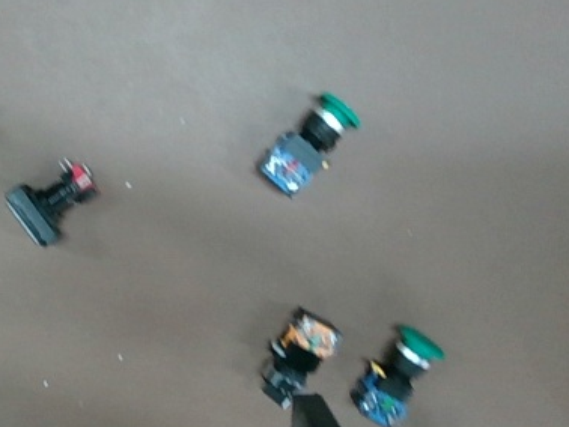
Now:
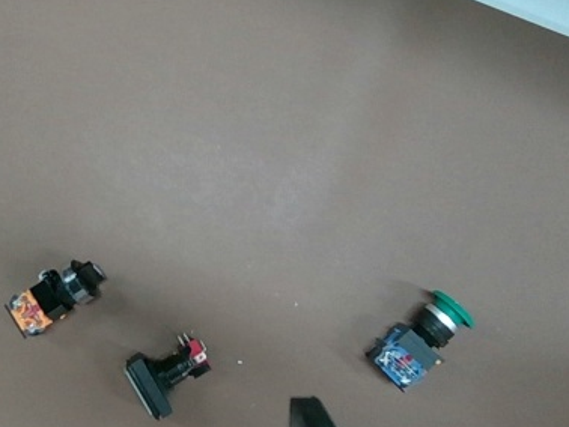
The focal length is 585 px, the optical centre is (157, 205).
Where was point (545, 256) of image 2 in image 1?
[437, 49]
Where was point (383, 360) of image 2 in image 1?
[270, 168]
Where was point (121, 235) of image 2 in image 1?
out of view
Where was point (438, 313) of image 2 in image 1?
[326, 116]
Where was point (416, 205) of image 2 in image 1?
[302, 3]
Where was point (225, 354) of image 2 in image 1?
[112, 178]
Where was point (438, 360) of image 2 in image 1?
[325, 163]
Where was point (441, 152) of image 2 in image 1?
out of view
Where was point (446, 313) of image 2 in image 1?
[333, 115]
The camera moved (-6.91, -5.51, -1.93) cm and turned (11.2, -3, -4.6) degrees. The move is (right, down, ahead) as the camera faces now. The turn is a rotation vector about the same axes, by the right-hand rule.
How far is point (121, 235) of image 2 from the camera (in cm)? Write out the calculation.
In image 1: out of view, so can't triangulate
Depth ≈ 49.1 cm
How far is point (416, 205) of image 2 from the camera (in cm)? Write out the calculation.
In image 1: (302, 3)
Lens distortion: small
Without the rotation = (302, 3) rotated by (-11.2, 3, 4.6) degrees = (339, 135)
Disparity in x = 339 − 416 = -77 px
Pixels from centre = 339 − 157 = 182 px
Depth = (focal length × move right − pixels from centre × move ahead) / disparity = (585 × (-6.91) − 182 × (-1.93)) / (-77) = (-4042.35 − (-351.26)) / (-77) = -3691.09 / (-77) = 47.9 cm
